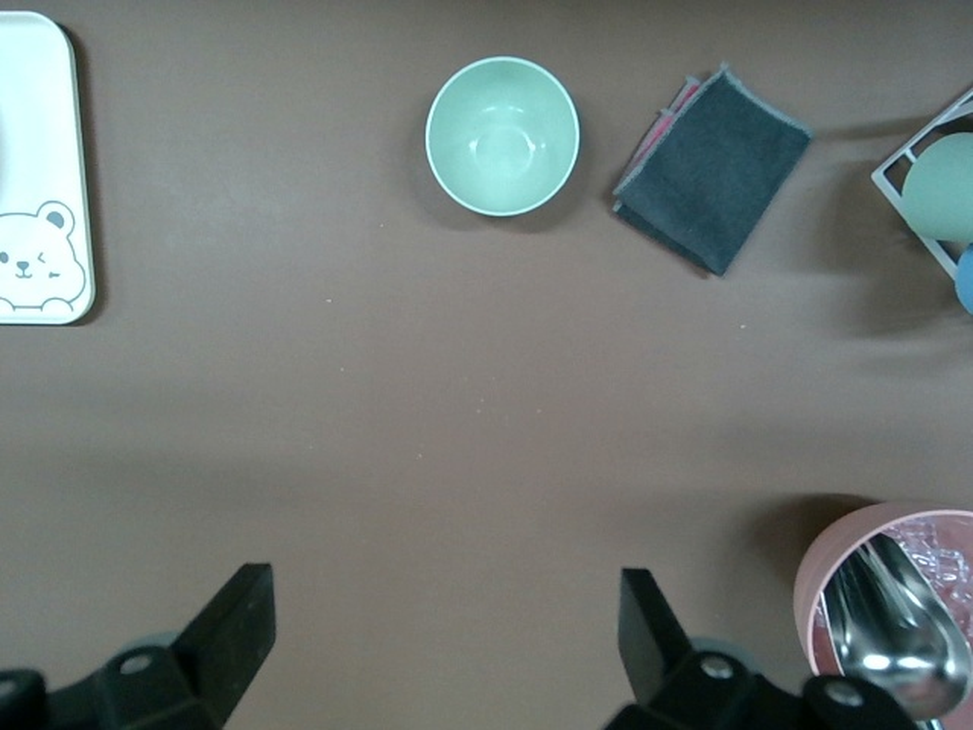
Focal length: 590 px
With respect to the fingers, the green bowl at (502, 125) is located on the right.
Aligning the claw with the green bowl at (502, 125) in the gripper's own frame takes 0.02 m right and 0.22 m up.
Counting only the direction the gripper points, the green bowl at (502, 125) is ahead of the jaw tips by 0.36 m.
